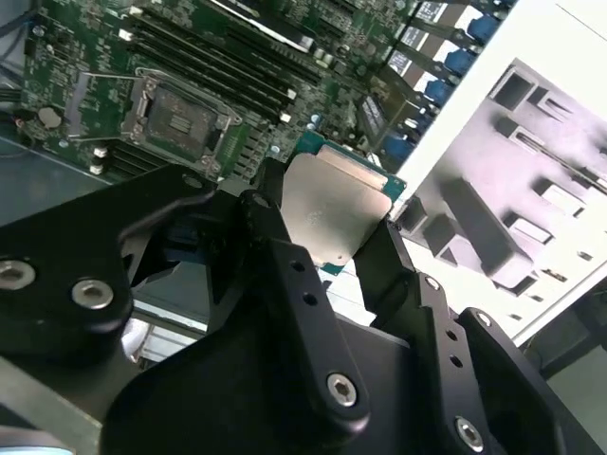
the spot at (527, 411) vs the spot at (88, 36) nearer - The spot at (527, 411)
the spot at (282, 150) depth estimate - 14.8 inches
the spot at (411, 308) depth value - 4.2 inches
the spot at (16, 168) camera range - 13.8 inches
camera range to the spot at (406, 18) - 12.3 inches
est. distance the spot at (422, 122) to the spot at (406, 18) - 5.0 inches
